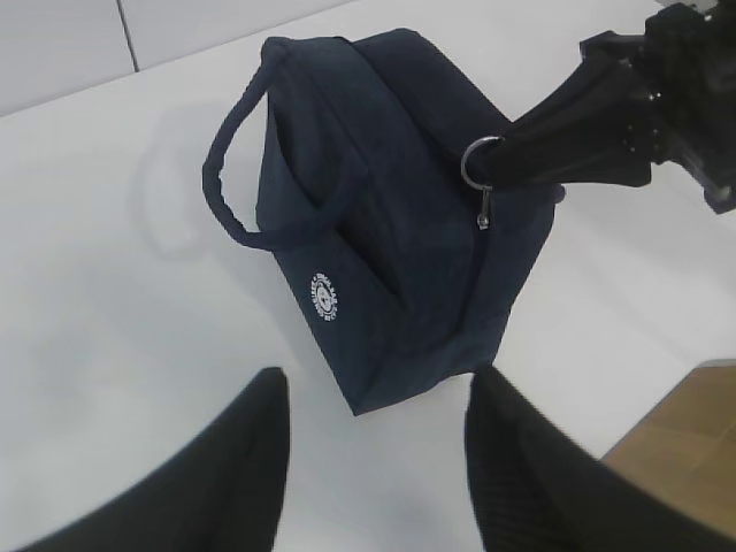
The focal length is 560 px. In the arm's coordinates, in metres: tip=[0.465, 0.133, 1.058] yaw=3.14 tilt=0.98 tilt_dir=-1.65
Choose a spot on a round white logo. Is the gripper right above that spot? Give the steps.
Round white logo: pixel (327, 298)
Where the gripper would land: below the image
Error right in the image: about -0.005 m
Error up in the image: about 0.156 m
Image right, in the arm's axes = (cos(yaw), sin(yaw)) = (cos(3.14), sin(3.14)) = (-1.000, 0.002)
Image up, in the arm's axes = (-sin(yaw), cos(yaw)) = (-0.002, -1.000)
Move = error right * image right + error up * image up = -0.005 * (-1.000, 0.002) + 0.156 * (-0.002, -1.000) = (0.005, -0.156) m
Target = tip + move = (0.465, 0.133) + (0.005, -0.156) = (0.470, -0.023) m
Length of the move = sqrt(0.005^2 + (-0.156)^2) = 0.156 m
Lined up (within 0.02 m)? 0.156 >= 0.02, so no
